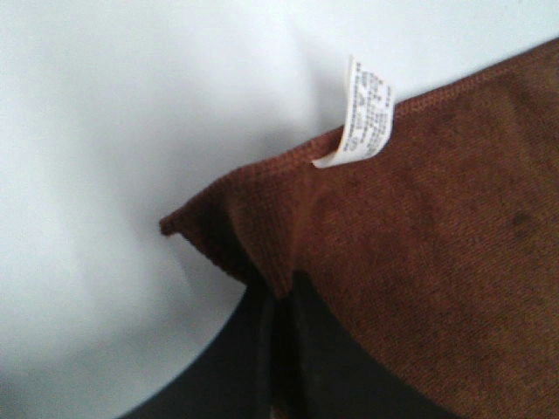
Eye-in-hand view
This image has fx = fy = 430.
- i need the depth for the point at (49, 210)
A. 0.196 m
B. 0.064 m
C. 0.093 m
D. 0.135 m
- D. 0.135 m
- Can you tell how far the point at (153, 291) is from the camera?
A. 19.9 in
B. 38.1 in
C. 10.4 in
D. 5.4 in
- D. 5.4 in
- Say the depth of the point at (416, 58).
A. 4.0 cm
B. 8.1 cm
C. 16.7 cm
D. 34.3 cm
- C. 16.7 cm
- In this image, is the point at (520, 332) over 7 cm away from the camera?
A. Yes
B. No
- A. Yes
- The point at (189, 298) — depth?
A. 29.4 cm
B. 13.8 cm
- B. 13.8 cm
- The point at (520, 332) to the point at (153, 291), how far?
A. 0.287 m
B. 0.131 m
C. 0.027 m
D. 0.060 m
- B. 0.131 m
